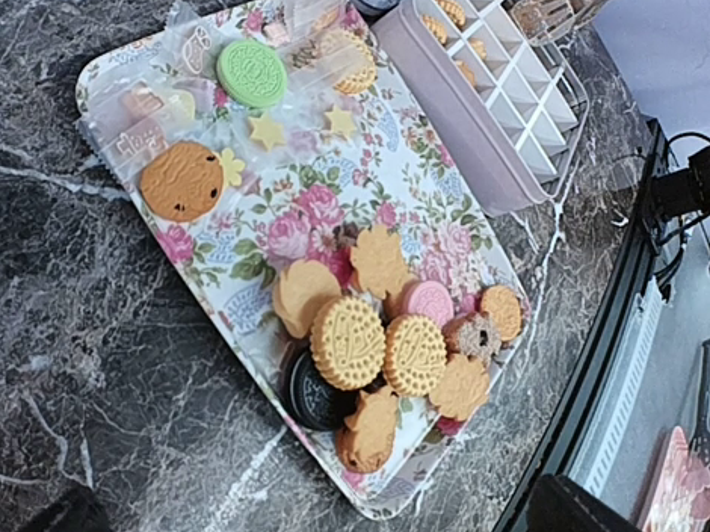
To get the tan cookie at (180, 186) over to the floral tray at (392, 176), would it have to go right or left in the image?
Right
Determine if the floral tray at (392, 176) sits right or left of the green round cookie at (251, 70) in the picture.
Right
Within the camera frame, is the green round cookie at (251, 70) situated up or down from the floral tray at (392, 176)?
Up
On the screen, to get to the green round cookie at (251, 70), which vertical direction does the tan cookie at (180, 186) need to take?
Up
